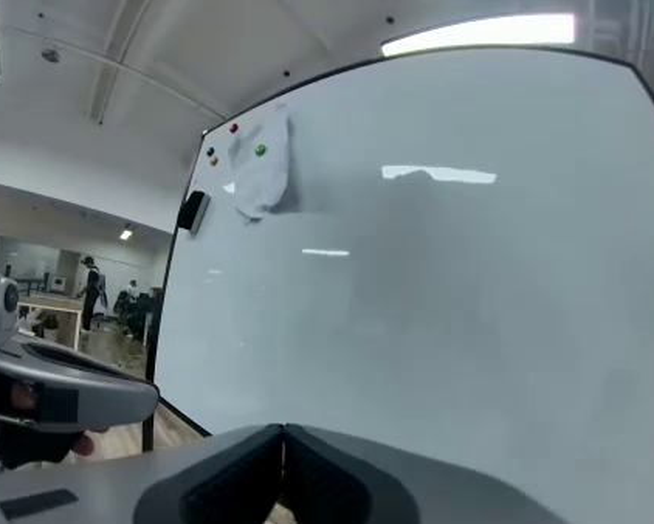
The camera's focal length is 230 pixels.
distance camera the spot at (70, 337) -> Around 2135 millimetres.
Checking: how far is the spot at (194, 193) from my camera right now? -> Around 584 millimetres.
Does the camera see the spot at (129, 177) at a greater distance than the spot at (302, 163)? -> Yep.
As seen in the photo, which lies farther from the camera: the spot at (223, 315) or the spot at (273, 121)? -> The spot at (273, 121).
